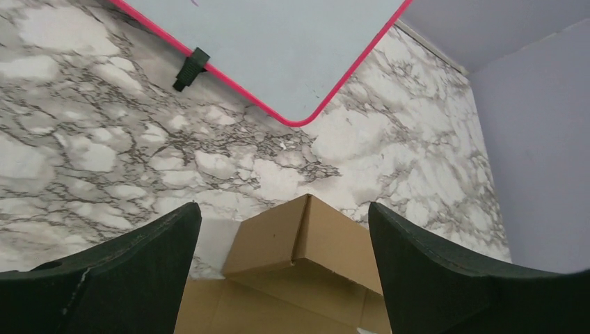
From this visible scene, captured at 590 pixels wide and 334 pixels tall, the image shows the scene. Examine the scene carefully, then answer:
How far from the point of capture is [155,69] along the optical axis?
25.6 centimetres

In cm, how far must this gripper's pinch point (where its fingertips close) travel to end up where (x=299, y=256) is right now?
5.2

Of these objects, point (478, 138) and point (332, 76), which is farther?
point (478, 138)

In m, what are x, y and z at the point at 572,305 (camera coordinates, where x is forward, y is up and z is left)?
(0.044, -0.020, -0.041)

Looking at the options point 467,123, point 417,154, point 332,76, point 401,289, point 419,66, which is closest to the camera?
point 401,289

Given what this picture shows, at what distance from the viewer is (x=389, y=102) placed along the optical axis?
0.50m

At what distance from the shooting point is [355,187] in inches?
15.33

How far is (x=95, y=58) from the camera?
0.750ft

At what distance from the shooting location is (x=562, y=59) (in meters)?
0.68

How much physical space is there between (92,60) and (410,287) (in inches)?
10.30

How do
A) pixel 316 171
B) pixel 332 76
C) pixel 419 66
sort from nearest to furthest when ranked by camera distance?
pixel 332 76 → pixel 316 171 → pixel 419 66

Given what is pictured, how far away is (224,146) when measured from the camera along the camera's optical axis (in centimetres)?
28.2

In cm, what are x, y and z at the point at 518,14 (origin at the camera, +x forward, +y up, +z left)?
(63.1, 33.1, -46.7)

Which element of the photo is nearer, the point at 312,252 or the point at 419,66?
the point at 312,252

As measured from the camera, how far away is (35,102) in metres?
0.20

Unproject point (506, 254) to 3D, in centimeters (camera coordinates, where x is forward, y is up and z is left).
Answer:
(67.3, -18.9, -47.1)

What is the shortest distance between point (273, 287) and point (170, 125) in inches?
6.71

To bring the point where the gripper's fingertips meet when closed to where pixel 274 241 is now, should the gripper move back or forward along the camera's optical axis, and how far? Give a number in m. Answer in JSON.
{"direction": "forward", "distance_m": 0.063}

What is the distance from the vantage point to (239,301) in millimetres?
254

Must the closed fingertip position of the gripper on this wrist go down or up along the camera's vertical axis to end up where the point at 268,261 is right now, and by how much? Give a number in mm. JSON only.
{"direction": "down", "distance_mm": 43}

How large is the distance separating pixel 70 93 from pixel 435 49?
28.61 inches

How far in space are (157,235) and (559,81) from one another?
2.940 feet

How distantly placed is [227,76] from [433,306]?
0.789 feet

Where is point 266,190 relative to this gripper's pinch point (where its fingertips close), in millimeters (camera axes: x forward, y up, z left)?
(151, -1, 24)

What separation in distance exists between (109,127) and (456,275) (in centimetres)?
24.2

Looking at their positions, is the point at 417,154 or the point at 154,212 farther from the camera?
the point at 417,154

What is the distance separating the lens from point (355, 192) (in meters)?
0.39
